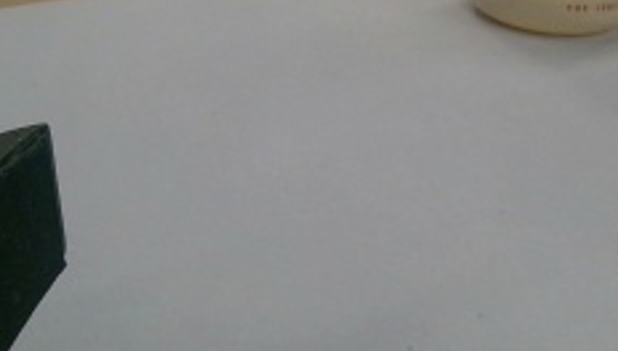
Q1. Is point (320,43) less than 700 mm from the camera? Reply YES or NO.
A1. YES

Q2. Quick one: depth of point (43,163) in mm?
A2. approximately 84 mm

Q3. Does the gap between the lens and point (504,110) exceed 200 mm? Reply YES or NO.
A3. YES

